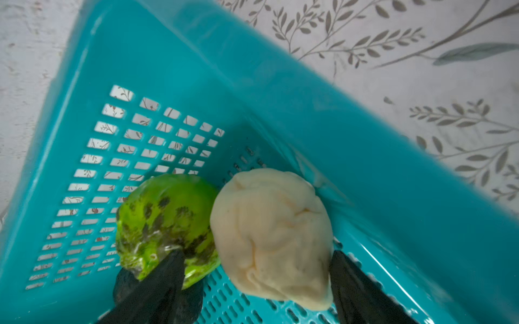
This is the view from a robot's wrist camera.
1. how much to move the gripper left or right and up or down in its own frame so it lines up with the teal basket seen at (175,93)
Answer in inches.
1.8 to the left, 2.8 up
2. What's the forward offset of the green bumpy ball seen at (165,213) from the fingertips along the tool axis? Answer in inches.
1.0
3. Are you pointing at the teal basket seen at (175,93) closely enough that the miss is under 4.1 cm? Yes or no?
No.
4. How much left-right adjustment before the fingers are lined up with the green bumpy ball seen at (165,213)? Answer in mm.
56 to the left
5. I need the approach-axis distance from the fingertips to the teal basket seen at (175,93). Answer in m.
0.050
